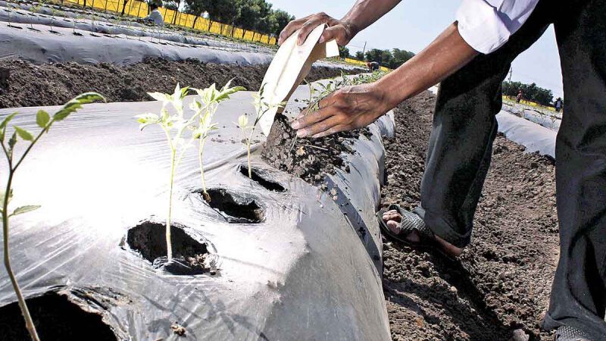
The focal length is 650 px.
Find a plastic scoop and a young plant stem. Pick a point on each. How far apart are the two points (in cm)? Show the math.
Plastic scoop: at (292, 70), depth ≈ 118.8 cm
Young plant stem: at (170, 197), depth ≈ 85.9 cm
Gap in the image plane ≈ 27.0 cm
Depth gap = 118.8 − 85.9 = 32.9 cm
Total distance = √(gap in the image plane² + depth gap²) = √(27.0² + 32.9²) = 42.6 cm
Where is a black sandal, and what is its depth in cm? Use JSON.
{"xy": [409, 228], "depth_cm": 144.1}
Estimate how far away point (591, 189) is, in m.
1.183
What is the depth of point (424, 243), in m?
1.465
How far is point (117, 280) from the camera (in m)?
0.780
